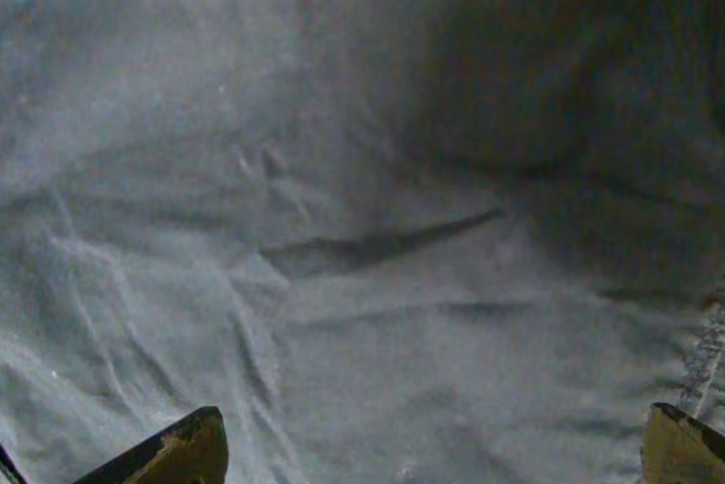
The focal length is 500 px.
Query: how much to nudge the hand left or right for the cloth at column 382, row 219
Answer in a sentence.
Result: Relative to the jaws, the side-to-side position of the cloth at column 382, row 219 is 1.5 cm left.
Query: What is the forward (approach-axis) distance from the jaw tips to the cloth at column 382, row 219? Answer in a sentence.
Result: Along the tool axis, the cloth at column 382, row 219 sits beyond the tool tip by 6.8 cm.
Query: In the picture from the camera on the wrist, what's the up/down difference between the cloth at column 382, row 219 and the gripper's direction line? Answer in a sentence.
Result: Aligning the fingers with the cloth at column 382, row 219, as seen in the wrist camera, takes a vertical move of 2.2 cm up.
